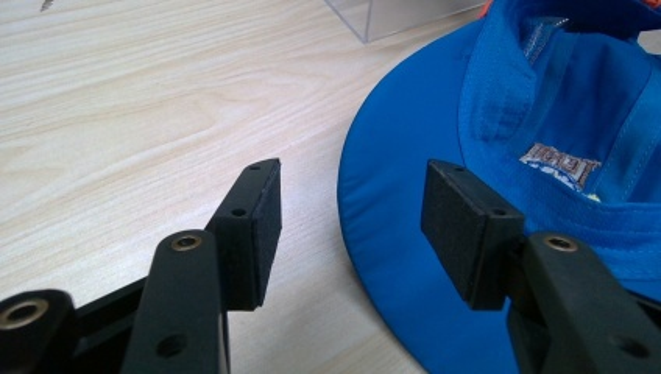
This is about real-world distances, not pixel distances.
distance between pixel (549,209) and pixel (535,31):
4 inches
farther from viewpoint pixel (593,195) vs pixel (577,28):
pixel (577,28)
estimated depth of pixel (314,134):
7 inches
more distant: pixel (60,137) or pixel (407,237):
pixel (60,137)
